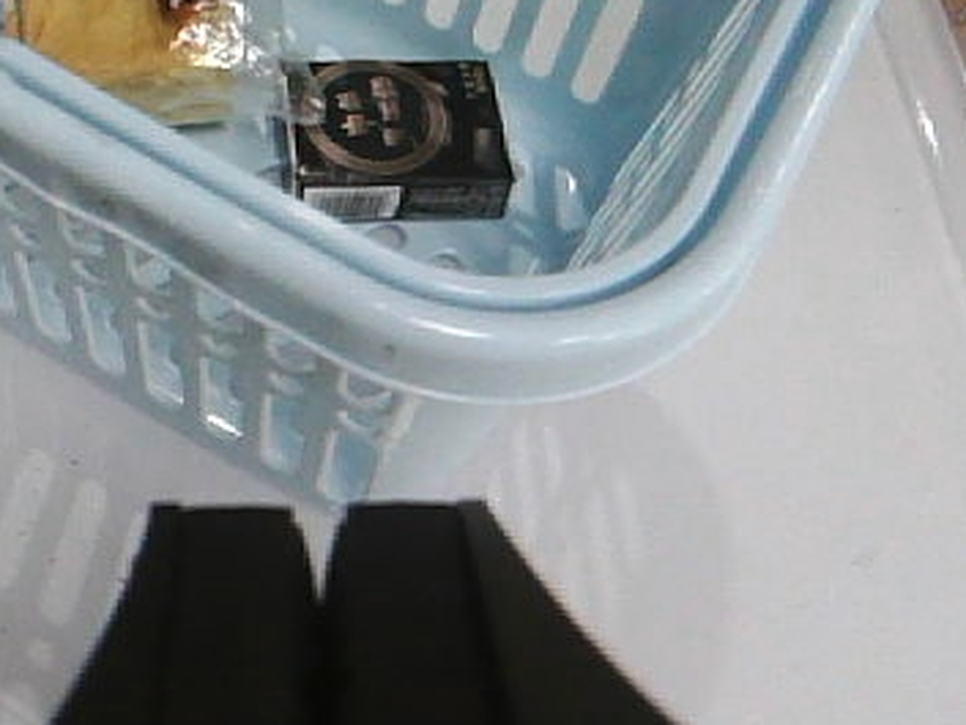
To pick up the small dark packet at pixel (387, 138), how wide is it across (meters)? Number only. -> 0.071
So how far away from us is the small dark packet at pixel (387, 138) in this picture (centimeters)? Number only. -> 43.4
